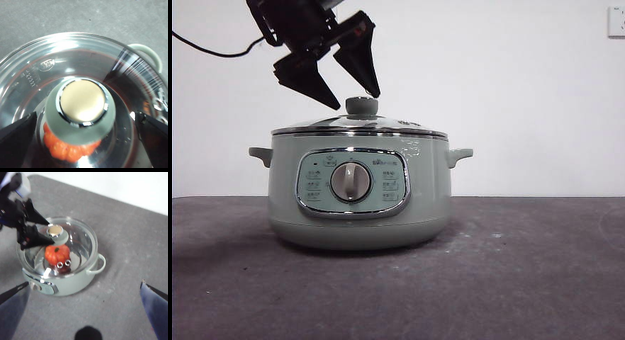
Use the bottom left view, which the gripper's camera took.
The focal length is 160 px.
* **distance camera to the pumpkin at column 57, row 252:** 494 millimeters.
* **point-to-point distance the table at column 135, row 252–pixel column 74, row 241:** 243 millimeters.
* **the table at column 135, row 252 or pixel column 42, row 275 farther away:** The table at column 135, row 252.
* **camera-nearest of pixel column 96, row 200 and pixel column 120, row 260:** Pixel column 120, row 260.
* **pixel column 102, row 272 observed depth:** 571 millimeters.
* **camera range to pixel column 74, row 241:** 581 millimeters.
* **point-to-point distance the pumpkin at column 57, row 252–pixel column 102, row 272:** 182 millimeters.
